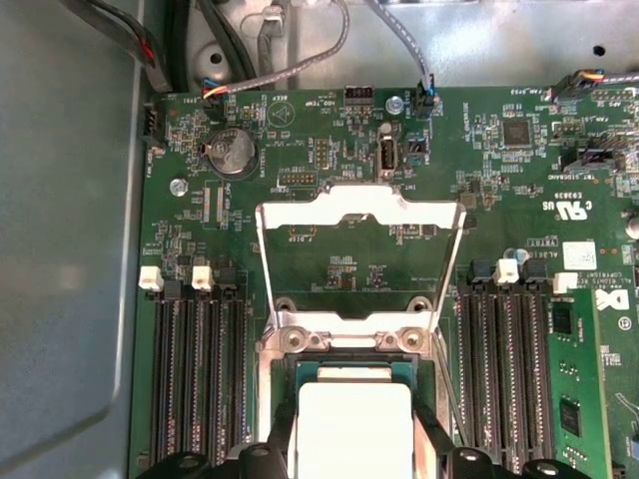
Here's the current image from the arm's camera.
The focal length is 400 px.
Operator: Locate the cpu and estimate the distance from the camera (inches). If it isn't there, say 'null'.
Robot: (x=354, y=413), 6 inches
